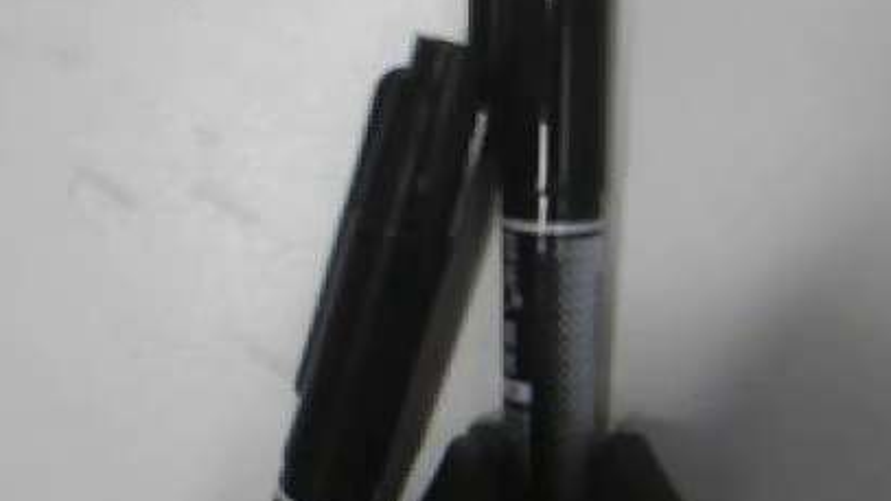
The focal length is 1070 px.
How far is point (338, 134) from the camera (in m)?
0.10
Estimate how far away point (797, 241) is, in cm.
10.0
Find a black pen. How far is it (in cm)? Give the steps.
Location: (390, 254)
Opposite edges: (301, 374), (404, 402)
Size in the image = sqrt((404 - 301)^2 + (402 - 374)^2) = 107 px
True size: about 1.0 cm
Depth = focal length * true size / size in the image = 1070 * 1.0 / 107 = 10.0 cm
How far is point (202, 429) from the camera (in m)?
0.11
